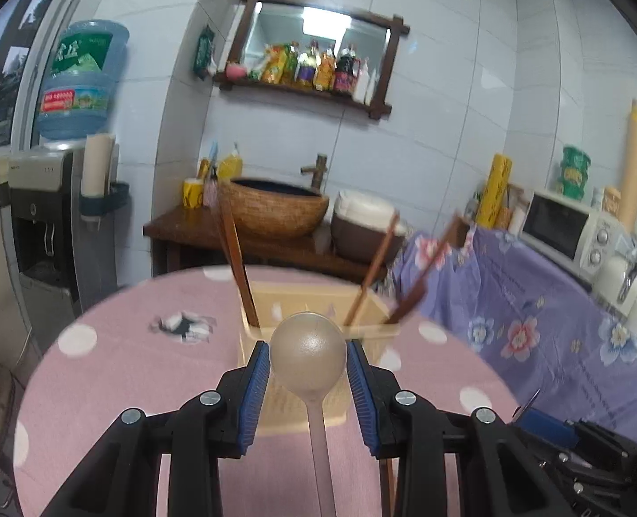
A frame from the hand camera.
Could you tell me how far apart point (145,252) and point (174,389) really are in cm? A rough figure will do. 72
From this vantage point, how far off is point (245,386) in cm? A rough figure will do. 9
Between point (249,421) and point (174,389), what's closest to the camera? point (249,421)
